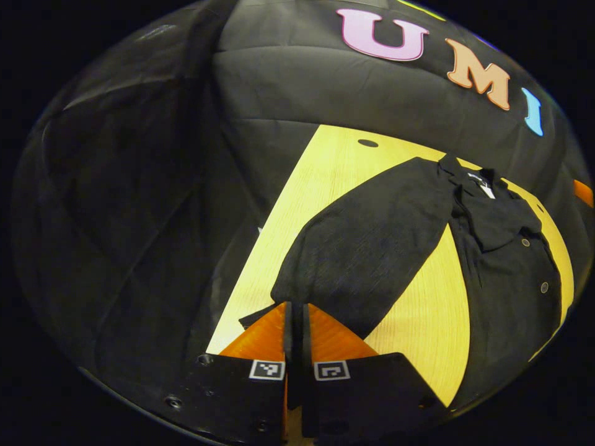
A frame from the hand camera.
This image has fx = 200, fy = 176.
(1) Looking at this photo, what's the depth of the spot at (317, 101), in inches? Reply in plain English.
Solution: The range from the camera to the spot at (317, 101) is 20.0 in.
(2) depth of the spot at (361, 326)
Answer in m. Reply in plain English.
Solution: In this image, the depth of the spot at (361, 326) is roughly 0.133 m.
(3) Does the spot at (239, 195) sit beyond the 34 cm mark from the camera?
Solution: yes
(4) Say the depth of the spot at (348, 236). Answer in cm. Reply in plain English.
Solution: The spot at (348, 236) is at a depth of 19.9 cm.
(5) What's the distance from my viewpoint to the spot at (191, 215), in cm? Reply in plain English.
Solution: The spot at (191, 215) lies at roughly 51.1 cm from the camera.
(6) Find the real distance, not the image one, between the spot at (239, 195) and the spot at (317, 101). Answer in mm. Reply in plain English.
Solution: Straight-line distance, the spot at (239, 195) to the spot at (317, 101): 502 mm.
